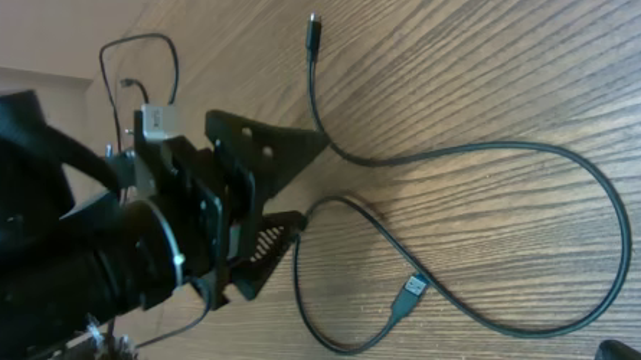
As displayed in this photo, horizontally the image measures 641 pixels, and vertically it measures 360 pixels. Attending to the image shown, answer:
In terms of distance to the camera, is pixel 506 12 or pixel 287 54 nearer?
pixel 506 12

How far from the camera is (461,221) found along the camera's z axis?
308mm

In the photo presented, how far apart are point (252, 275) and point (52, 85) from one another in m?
0.815

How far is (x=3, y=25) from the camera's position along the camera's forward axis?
0.749 m

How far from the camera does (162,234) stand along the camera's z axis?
26.4 cm

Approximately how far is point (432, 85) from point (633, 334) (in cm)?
19.7

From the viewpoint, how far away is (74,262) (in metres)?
0.238

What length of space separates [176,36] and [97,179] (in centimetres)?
44.0

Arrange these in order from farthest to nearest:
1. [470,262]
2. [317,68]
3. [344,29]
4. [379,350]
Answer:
[317,68]
[344,29]
[379,350]
[470,262]

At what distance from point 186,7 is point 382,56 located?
0.366 metres

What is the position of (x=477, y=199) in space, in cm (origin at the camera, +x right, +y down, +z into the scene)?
(10.4, 1.3, 29.9)

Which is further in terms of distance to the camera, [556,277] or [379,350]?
[379,350]

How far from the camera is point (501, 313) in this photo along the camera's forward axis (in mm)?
285

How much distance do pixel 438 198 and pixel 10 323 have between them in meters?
0.249

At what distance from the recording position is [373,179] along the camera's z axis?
372 mm

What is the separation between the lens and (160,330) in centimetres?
71.5

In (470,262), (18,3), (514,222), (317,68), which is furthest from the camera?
(18,3)

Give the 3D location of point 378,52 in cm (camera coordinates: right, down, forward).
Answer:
(4.6, -10.0, 36.7)

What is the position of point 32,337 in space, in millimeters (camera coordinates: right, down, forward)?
(-132, 73, 226)

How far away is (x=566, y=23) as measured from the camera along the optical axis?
10.00 inches

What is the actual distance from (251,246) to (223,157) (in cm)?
5.6

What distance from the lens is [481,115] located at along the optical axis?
0.296 m

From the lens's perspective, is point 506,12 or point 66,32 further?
point 66,32
